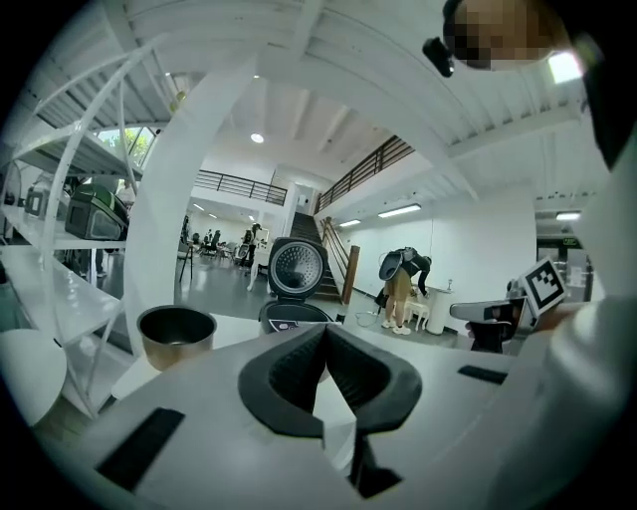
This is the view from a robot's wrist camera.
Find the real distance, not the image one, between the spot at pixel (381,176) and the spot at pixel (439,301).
approximately 254 centimeters
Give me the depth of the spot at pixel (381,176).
approximately 269 centimeters
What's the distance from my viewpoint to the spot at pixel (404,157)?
approximately 209 centimeters
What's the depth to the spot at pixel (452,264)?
approximately 225 centimeters
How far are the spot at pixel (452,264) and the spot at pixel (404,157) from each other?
approximately 208 centimeters
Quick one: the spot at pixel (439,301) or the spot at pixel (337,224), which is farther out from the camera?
the spot at pixel (337,224)
